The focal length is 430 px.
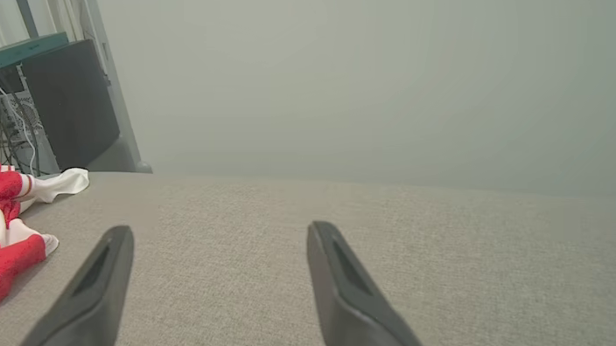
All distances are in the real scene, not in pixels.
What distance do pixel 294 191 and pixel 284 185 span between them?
0.02 metres

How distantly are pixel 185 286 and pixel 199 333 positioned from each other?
49 millimetres

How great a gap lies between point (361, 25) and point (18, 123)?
1317 mm

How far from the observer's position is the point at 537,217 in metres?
0.37

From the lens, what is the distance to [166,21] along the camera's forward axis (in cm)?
75.9

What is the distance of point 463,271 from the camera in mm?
303

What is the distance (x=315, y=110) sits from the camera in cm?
74.7

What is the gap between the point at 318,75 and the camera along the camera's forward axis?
28.36 inches

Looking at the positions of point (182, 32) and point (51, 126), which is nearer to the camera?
point (182, 32)

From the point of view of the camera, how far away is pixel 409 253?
0.32 meters

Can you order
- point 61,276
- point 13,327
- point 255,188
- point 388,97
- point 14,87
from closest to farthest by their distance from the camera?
point 13,327 → point 61,276 → point 255,188 → point 388,97 → point 14,87

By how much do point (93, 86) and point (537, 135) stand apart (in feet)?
5.46

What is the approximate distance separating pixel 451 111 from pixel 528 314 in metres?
0.46

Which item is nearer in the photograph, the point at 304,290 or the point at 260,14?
the point at 304,290

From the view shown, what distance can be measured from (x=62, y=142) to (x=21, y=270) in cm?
139.1

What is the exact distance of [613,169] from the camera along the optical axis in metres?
0.65

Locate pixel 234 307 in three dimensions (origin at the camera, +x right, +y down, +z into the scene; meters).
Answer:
(-0.048, 0.089, 0.276)

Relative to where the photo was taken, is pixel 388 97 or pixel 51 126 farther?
pixel 51 126

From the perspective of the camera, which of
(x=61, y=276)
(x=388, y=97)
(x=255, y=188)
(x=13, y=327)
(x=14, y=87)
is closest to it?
(x=13, y=327)

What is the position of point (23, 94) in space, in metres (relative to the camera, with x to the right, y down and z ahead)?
(-0.981, -0.279, 1.352)

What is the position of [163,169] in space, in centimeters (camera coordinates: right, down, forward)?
(-31.7, -0.7, 91.2)

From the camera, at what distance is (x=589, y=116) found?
637 millimetres

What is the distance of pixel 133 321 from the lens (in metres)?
0.27
